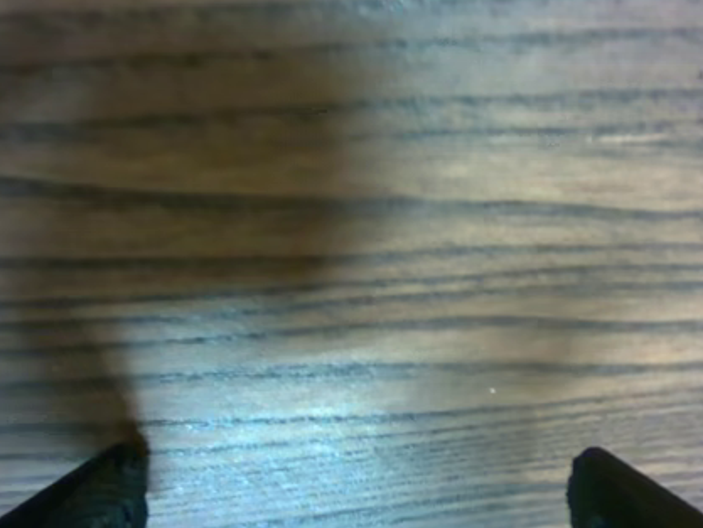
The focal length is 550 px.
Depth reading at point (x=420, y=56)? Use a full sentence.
Point (x=420, y=56) lies at roughly 83 millimetres from the camera.
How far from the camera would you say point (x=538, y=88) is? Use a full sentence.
In this image, the depth of point (x=538, y=88) is roughly 87 millimetres.
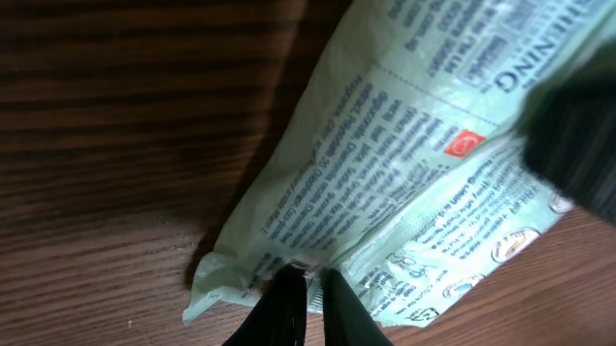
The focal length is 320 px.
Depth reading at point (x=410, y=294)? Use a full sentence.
Point (x=410, y=294) lies at roughly 104 millimetres from the camera.
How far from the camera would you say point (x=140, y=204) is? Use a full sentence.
In this image, the depth of point (x=140, y=204) is roughly 76 millimetres.
